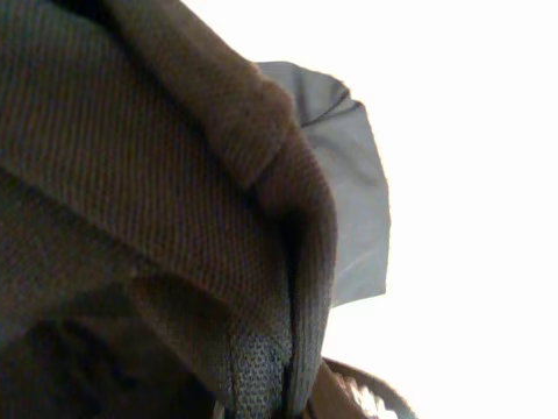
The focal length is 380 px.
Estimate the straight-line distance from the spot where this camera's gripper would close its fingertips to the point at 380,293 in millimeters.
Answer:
214

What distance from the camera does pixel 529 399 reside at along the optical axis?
0.37m

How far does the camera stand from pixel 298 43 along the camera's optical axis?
226 mm

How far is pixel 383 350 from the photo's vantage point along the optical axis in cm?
30.7

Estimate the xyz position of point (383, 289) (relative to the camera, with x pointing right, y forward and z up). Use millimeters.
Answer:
(79, 290, -61)

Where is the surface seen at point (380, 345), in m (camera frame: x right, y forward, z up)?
(0.081, 0.304, -0.108)

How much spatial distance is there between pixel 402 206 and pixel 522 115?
11.1cm

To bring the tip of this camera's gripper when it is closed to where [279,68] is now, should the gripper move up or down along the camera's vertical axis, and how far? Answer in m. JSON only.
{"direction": "up", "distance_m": 0.119}

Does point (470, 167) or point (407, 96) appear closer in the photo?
point (407, 96)

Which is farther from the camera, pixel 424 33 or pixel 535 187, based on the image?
pixel 535 187

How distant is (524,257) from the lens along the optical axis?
12.53 inches

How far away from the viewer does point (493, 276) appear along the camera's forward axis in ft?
1.03

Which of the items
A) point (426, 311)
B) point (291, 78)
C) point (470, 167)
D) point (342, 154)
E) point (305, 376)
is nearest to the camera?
point (305, 376)

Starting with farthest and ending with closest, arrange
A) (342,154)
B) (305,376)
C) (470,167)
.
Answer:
(470,167) → (342,154) → (305,376)

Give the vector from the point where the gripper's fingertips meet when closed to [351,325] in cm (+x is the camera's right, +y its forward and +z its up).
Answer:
(6.0, 19.7, -5.5)

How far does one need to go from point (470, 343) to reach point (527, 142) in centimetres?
17.2

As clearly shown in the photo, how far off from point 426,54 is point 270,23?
10.5 cm

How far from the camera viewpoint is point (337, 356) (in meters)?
0.30

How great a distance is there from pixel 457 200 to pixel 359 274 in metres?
0.09

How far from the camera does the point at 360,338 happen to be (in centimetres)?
29.7

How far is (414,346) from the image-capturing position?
31.4cm

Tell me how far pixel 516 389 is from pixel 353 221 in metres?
0.25

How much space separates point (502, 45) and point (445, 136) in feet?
0.23

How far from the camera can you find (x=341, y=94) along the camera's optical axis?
0.24 m

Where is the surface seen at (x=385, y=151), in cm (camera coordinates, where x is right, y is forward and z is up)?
(7.2, 26.0, 3.9)

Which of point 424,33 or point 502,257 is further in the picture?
point 502,257

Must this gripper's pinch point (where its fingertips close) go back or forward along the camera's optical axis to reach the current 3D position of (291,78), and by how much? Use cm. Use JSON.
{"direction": "forward", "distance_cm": 13.5}
